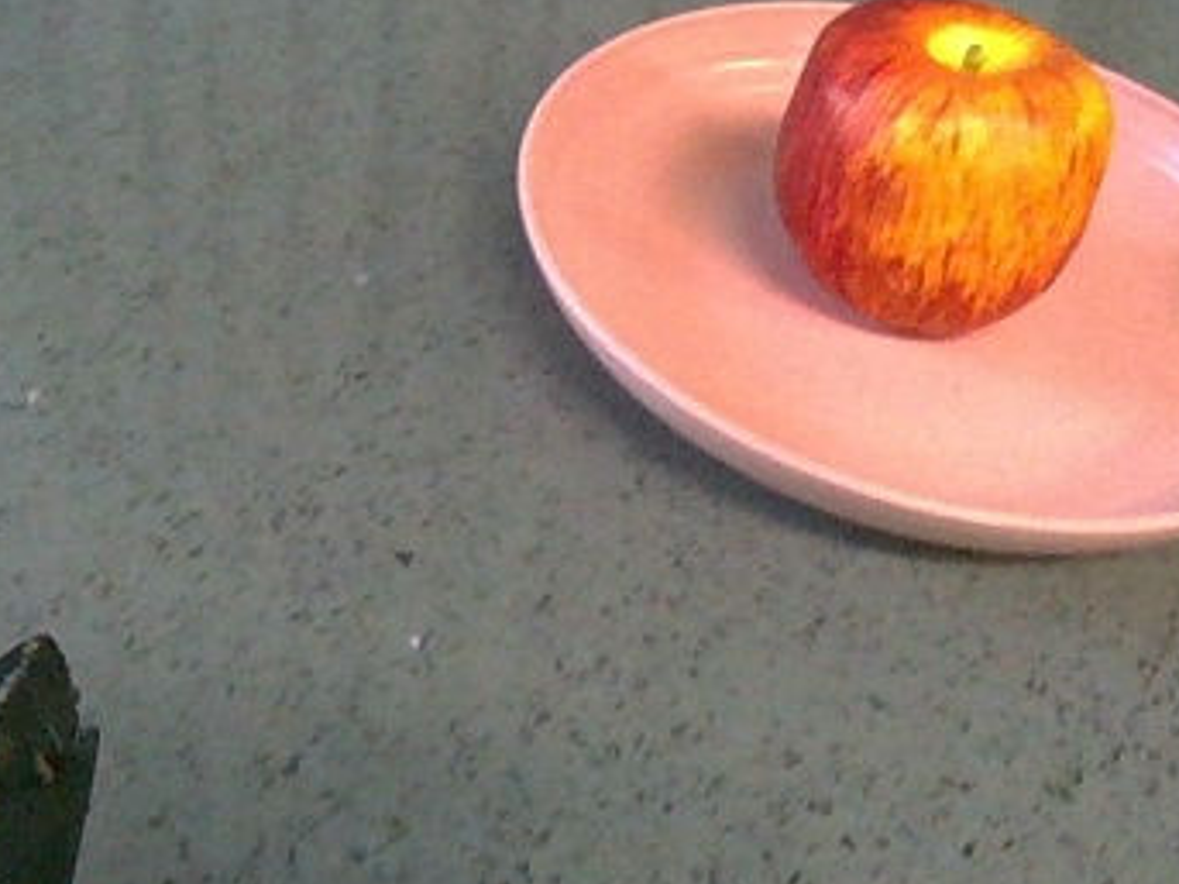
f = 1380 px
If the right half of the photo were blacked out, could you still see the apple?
No.
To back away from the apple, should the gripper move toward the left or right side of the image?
Left.
